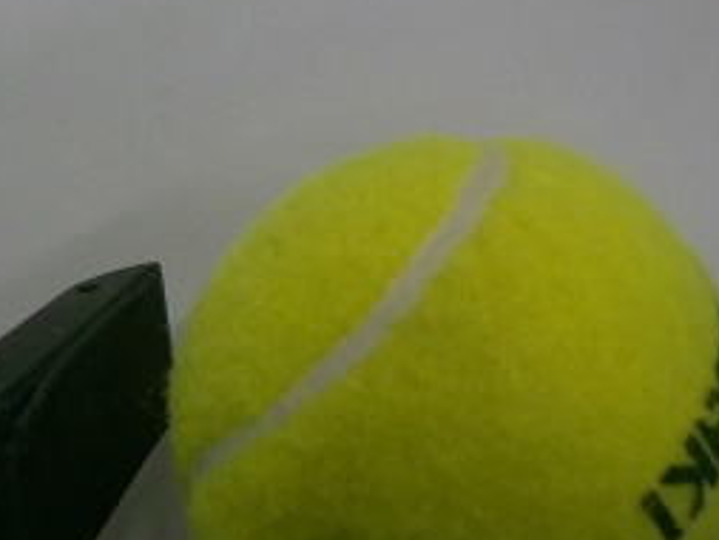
Depth reading at the tennis ball at <464, 399>?
Options: 0.075 metres | 0.123 metres | 0.046 metres | 0.028 metres
0.046 metres
Distance between pixel <89, 322> and the tennis ball at <464, 399> please
Options: 0.050 metres | 0.013 metres | 0.007 metres | 0.026 metres
0.050 metres
Depth check: is pixel <9, 129> in front of pixel <89, 322> from the camera's point of view?
Options: Yes | No
No
Quick one: pixel <717, 220> nearer the lens than pixel <75, 530>?
Options: No | Yes
No
Could you estimate how far pixel <106, 183> is from the camera?
Options: 0.119 metres | 0.235 metres
0.119 metres
depth check: pixel <21, 115> vs pixel <106, 333>, which is farther
Options: pixel <106, 333> | pixel <21, 115>
pixel <21, 115>
Tell me the distance between pixel <21, 115> and pixel <717, 220>.
Options: 0.150 metres | 0.089 metres | 0.031 metres | 0.053 metres
0.150 metres
